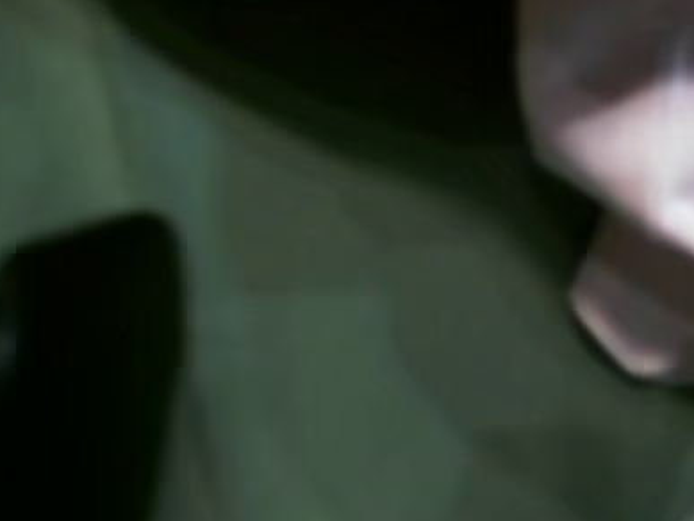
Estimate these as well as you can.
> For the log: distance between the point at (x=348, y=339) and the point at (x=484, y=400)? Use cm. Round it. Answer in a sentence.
Measured point to point, the point at (x=348, y=339) and the point at (x=484, y=400) are 3 cm apart.
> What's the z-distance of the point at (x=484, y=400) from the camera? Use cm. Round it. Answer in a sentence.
The camera is separated from the point at (x=484, y=400) by 19 cm.
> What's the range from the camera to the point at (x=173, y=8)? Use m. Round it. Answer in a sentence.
The depth of the point at (x=173, y=8) is 0.15 m.
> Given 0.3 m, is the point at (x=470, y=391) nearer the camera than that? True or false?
true
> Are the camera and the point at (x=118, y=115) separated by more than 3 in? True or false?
true
